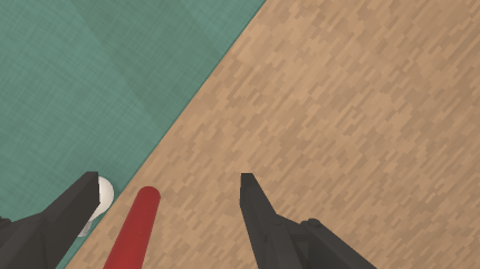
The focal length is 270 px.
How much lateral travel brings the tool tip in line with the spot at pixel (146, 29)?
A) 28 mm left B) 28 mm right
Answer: A
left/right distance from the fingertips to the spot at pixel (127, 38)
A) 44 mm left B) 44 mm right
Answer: A
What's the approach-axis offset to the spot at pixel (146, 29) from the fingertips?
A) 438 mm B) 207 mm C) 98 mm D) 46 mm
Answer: C
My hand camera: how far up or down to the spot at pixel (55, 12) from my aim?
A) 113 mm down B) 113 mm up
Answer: B
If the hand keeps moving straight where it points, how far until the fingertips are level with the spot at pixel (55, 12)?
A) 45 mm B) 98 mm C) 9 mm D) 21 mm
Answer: B
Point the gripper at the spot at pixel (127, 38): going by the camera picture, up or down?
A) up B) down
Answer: A
